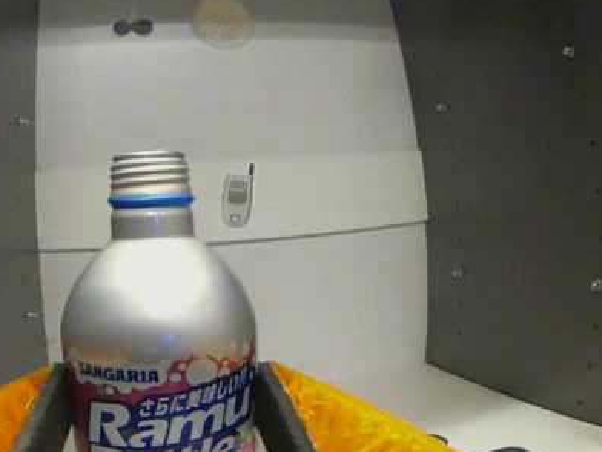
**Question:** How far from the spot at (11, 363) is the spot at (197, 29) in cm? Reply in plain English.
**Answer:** Close to 33.2 cm.

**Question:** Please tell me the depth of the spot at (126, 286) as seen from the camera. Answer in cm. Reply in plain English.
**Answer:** I'd say 11.6 cm.

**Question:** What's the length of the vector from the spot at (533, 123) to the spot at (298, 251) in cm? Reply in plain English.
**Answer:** They're about 21.8 cm apart.

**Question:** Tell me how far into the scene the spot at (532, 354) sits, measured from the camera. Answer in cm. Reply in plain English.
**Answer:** It's 32.4 cm away.

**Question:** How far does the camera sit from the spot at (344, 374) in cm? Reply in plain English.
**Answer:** Around 43.8 cm.

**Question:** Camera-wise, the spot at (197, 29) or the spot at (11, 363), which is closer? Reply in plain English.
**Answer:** The spot at (11, 363) is closest.

